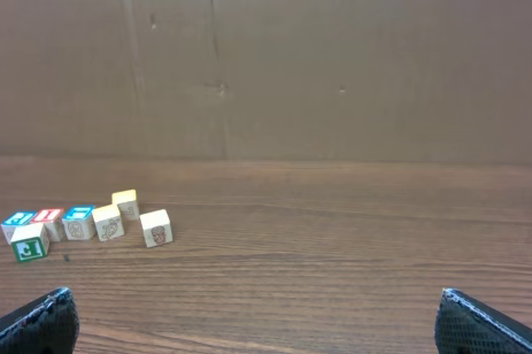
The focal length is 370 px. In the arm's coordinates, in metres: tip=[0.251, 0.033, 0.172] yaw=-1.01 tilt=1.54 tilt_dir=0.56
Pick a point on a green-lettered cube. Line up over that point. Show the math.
Green-lettered cube: pixel (31, 243)
Where the gripper would land: below the picture
Error right in the picture ≈ -0.261 m
Error up in the picture ≈ 0.267 m
Picture right, in the arm's axes = (cos(yaw), sin(yaw)) = (cos(-1.01), sin(-1.01)) = (0.532, -0.847)
Picture up, in the arm's axes = (-sin(yaw), cos(yaw)) = (0.847, 0.532)
Move = error right × picture right + error up × picture up = -0.261 × (0.532, -0.847) + 0.267 × (0.847, 0.532) = (0.087, 0.363) m
Goal = tip + move = (0.251, 0.033) + (0.087, 0.363) = (0.338, 0.396) m
Distance to move = √(0.087² + 0.363²) = 0.373 m
Lined up already (within 0.02 m)? 0.373 ≥ 0.02, so no
